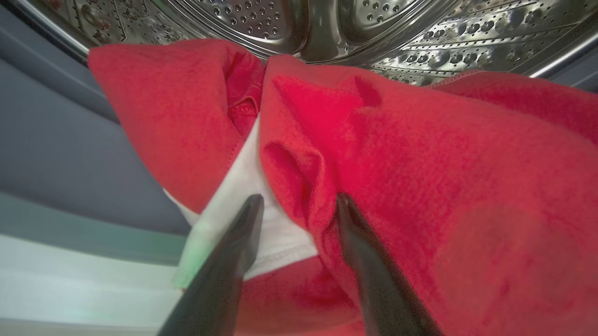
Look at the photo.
How far does the spot at (270, 41) lie from the point of view of this shot?
=> 33.8 cm.
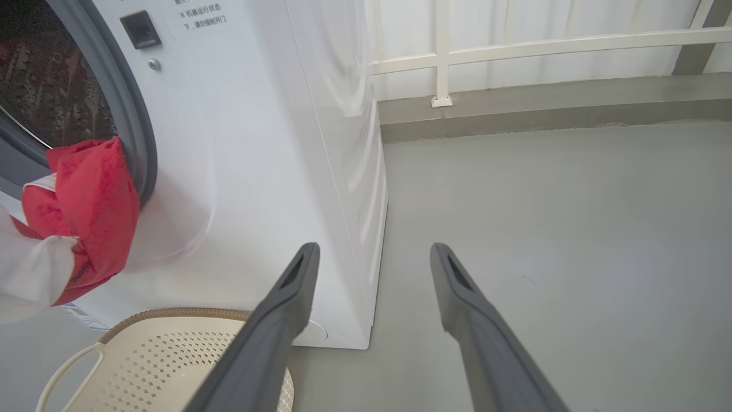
How far does the spot at (504, 93) lie from the point of view of this shot?
=> 100.3 cm.
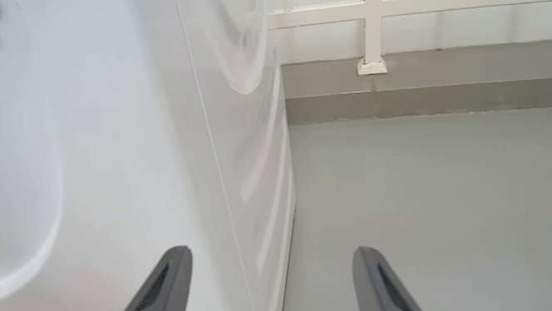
How far does the spot at (219, 285) lie from the point of view of this shot?
=> 29.1 cm.
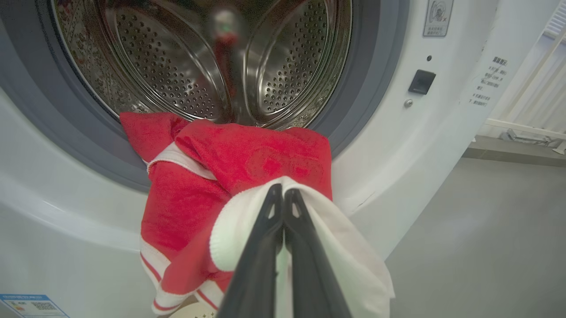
How far does the spot at (148, 306) lie from the point of view of this shot?
=> 31.8 cm.
